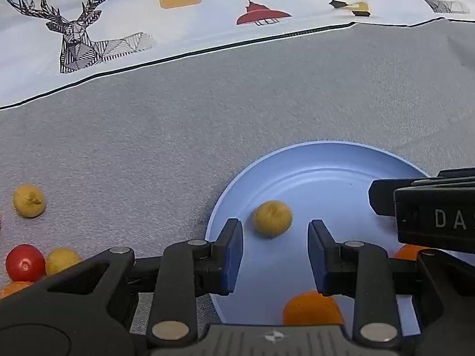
Quick one: tapping the pale yellow fruit @ 28,198 to move it nearer the small round yellow fruit @ 271,218. right or left side, as seen in the image?
Answer:
left
If the photo were rotated 90 degrees clockwise, which would be further left: the small orange fruit @ 308,308 or the pale yellow fruit @ 28,198?
Answer:
the small orange fruit
